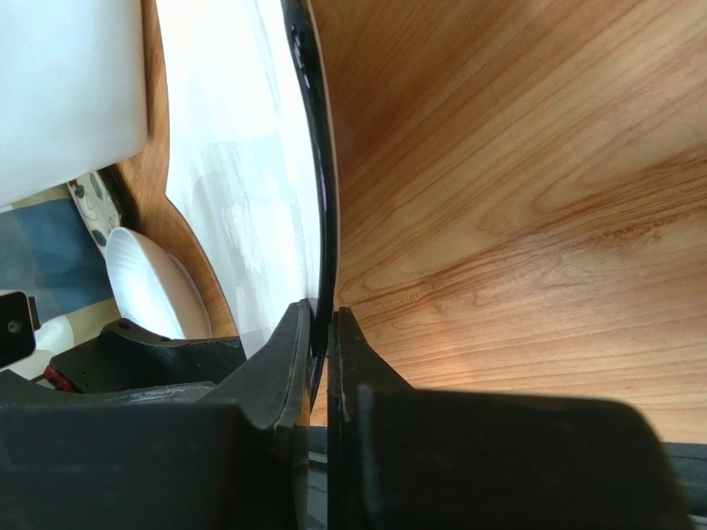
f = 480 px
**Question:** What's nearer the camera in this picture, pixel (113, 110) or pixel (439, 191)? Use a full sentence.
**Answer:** The nearer to the camera, of pixel (113, 110) and pixel (439, 191), is pixel (439, 191).

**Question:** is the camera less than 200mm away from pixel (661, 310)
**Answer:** Yes.

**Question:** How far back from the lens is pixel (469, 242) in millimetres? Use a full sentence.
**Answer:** The picture puts pixel (469, 242) at a depth of 164mm.

